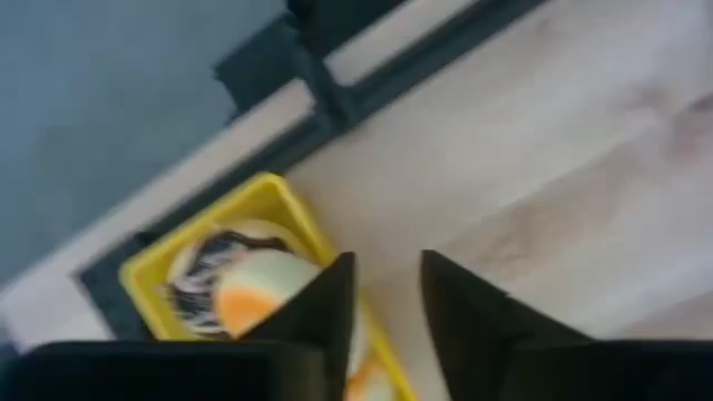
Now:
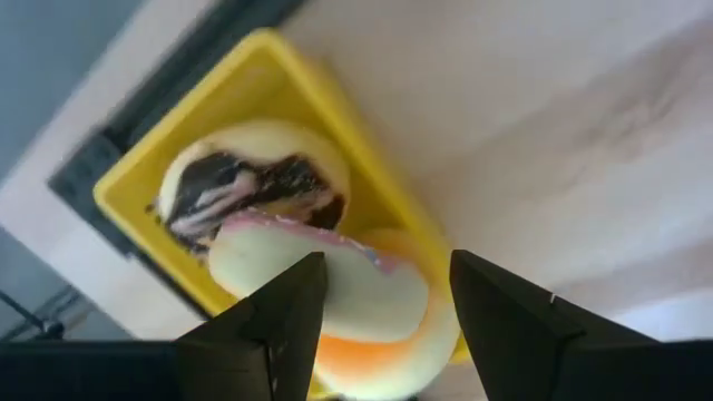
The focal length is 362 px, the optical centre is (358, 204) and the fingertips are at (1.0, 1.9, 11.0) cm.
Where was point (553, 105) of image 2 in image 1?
[460, 236]
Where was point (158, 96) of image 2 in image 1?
[186, 215]
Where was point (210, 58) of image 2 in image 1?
[232, 190]
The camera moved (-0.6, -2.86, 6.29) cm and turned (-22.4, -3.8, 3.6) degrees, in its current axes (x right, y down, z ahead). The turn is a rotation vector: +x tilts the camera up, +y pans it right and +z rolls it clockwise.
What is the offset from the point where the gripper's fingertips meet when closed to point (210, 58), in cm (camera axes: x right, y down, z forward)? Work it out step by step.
Same point in image 1: (232, 190)
Lens distortion: small
Without the rotation = (232, 190) rotated by (22.4, 3.8, -3.6) degrees = (243, 48)
Parallax in x = 243 − 210 = 33 px
Pixels from centre = 243 − 358 = -115 px
Depth = (focal length × move right − pixels from centre × move ahead) ÷ parallax = (362 × (-0.6) − (-115) × 6.29) ÷ 33 = (-217.2 − (-723.35)) ÷ 33 = 506.15 ÷ 33 = 15.3 cm
Right of the camera = (x − centre x) × depth ÷ focal length = (210 − 358) × 15.3 ÷ 362 = -6.3 cm
Down from the camera = (y − centre y) × depth ÷ focal length = (58 − 204) × 15.3 ÷ 362 = -6.2 cm
Offset = (right, down, depth) − fingertips = (-6.3, -6.2, 15.3) − (1.0, 1.9, 11.0) = (-7.3, -8.1, 4.3) cm
Between the fingers? no
